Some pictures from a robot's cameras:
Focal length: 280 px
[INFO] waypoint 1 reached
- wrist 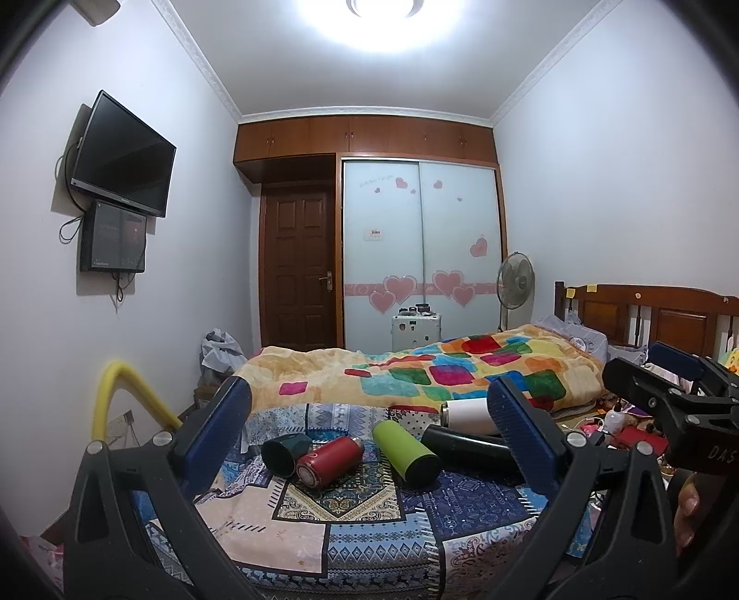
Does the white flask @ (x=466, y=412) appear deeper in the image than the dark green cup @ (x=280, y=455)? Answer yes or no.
yes
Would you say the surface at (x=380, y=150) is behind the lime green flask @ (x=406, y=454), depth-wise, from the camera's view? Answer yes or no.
yes
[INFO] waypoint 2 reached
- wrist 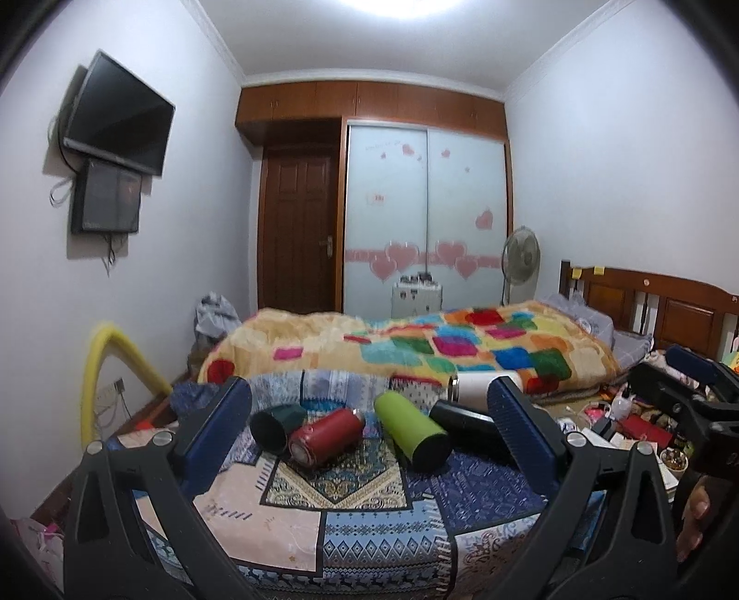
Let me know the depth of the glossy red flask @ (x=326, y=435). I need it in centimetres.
36.0 cm
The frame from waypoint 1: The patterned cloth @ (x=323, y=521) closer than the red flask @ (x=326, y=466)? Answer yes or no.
yes
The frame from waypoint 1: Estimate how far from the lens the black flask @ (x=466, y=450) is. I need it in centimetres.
39.8 cm
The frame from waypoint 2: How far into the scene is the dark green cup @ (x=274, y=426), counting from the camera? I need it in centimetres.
36.4 cm
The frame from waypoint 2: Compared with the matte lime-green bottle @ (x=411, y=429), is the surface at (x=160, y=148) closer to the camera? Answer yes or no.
no
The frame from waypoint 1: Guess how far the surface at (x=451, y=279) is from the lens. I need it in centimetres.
240.5 cm
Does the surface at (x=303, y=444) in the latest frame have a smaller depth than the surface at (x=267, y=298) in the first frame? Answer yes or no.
yes
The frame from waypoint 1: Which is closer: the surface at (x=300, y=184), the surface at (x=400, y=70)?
the surface at (x=400, y=70)
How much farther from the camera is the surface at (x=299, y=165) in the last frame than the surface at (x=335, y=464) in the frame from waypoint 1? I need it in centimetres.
232.7 cm
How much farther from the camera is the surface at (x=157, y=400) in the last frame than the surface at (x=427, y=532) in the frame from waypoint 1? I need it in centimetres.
89.7 cm
